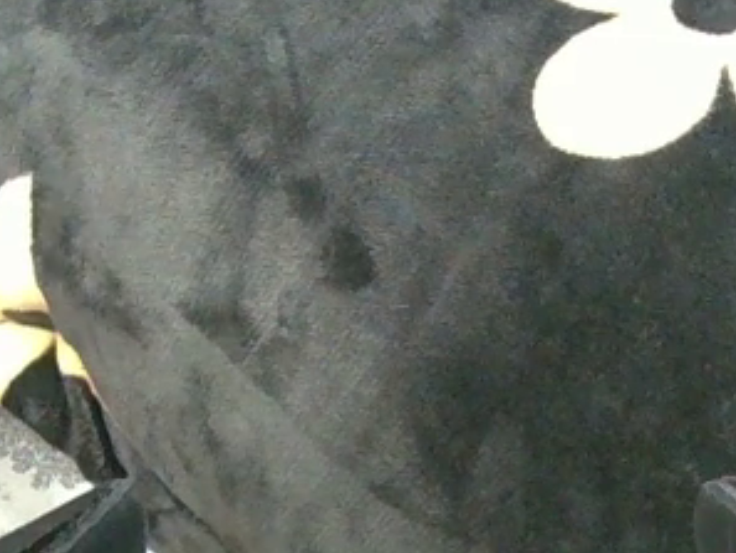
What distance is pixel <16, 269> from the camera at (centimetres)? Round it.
About 35 centimetres.

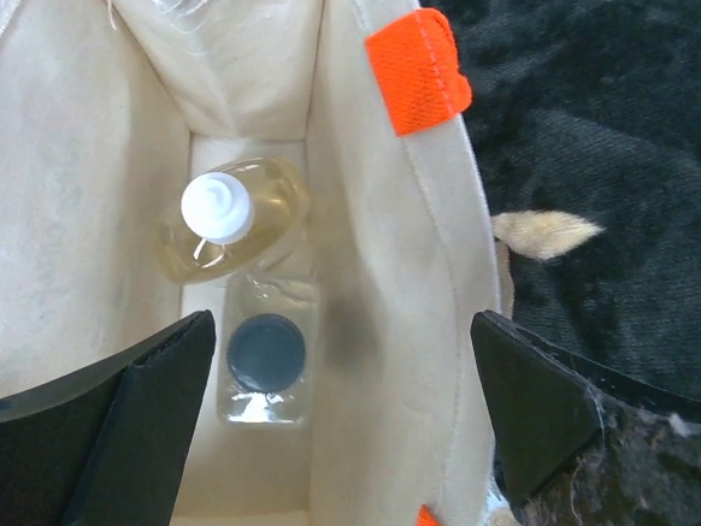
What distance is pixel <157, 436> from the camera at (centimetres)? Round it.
About 11 centimetres.

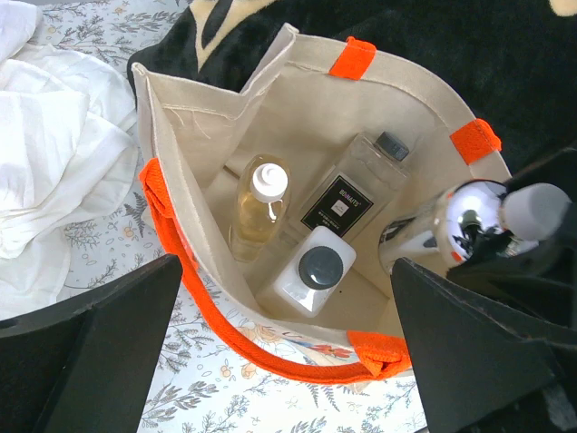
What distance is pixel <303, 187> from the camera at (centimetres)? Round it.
About 44 centimetres.

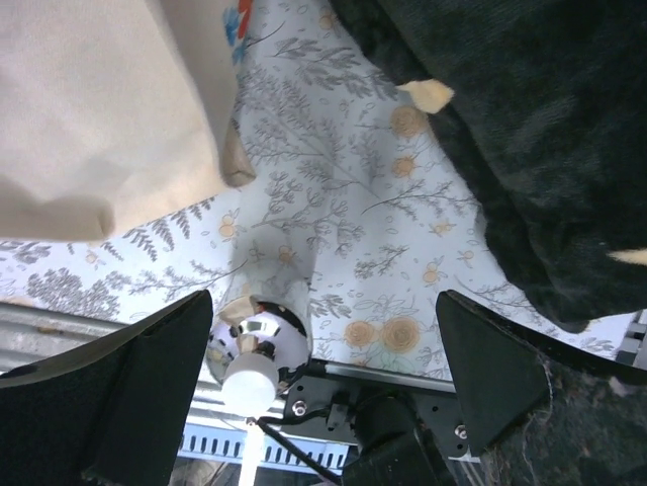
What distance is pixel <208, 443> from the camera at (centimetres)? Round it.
About 40 centimetres.

